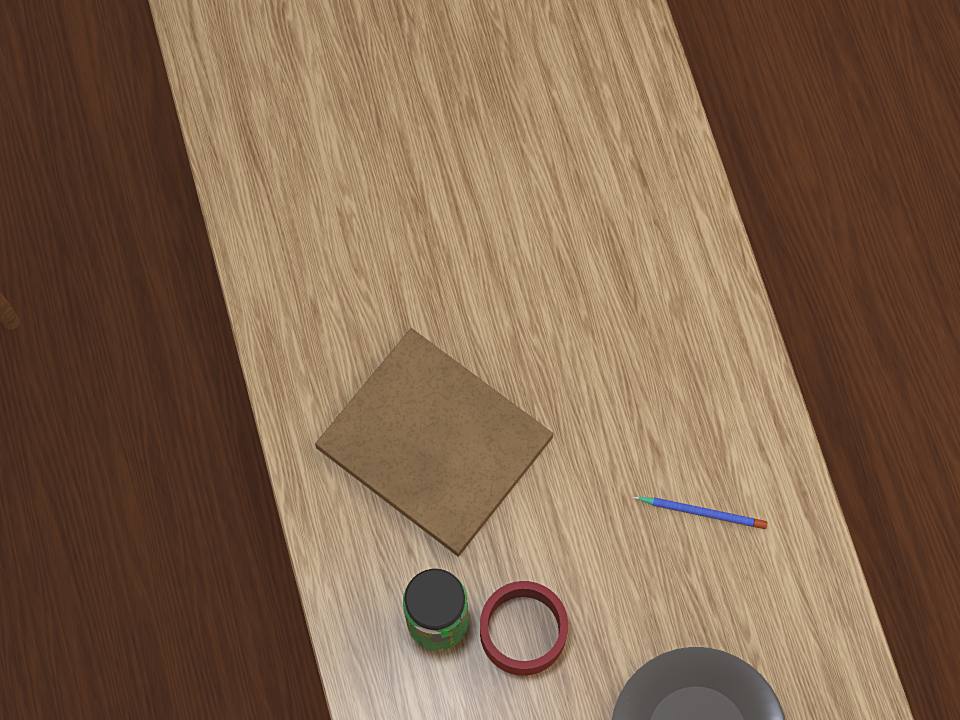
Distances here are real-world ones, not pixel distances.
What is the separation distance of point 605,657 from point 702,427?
0.278 meters

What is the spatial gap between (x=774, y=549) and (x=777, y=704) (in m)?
0.170

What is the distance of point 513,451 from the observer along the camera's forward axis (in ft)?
6.895

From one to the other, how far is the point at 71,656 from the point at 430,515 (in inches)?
43.58

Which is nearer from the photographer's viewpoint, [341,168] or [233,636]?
[341,168]

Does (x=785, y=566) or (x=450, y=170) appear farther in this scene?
(x=450, y=170)

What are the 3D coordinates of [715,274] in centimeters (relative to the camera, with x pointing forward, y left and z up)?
(218.6, -26.7, 9.7)

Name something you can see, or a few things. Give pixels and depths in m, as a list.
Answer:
- pen [705, 512]: 2.094 m
- jar [436, 609]: 1.936 m

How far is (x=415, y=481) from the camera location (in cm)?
209.2

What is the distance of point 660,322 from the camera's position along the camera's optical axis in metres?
2.169

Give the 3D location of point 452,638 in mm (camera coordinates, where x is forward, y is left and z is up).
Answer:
(2005, 29, -289)

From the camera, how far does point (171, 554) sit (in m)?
3.027

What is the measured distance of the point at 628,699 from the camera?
202.8cm

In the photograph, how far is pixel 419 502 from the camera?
2.085m

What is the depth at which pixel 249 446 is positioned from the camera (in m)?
3.080

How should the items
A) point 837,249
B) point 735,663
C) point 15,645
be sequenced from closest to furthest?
1. point 735,663
2. point 15,645
3. point 837,249

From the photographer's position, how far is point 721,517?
2.093 m

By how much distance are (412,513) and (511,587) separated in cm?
13.9
